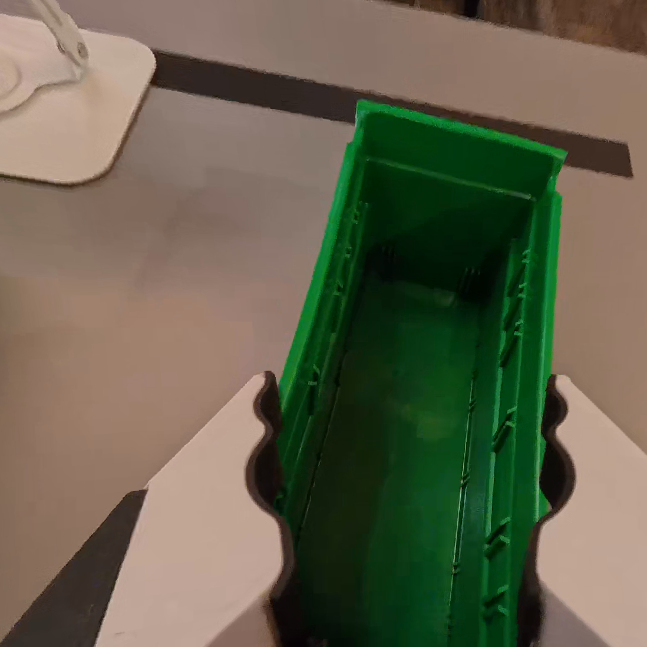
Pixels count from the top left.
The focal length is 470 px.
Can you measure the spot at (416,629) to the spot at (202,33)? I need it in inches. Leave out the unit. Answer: 20.9
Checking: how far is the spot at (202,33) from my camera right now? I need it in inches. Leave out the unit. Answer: 20.6
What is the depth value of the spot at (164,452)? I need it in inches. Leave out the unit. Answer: 11.5
